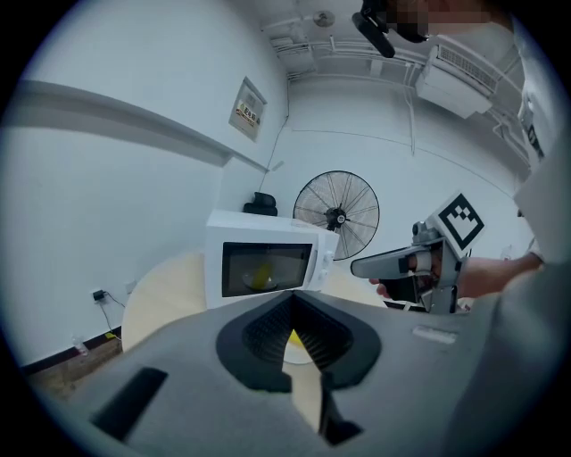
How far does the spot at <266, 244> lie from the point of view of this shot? 353 millimeters
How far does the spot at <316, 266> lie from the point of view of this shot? 445 millimeters
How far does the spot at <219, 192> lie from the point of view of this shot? 1198 millimeters
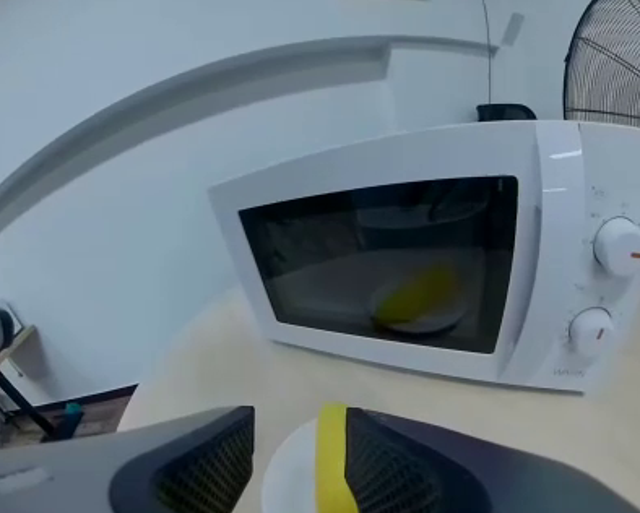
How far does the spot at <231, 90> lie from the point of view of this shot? 940 millimeters
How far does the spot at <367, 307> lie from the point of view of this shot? 256 millimeters
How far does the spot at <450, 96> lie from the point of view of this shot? 1040 millimeters
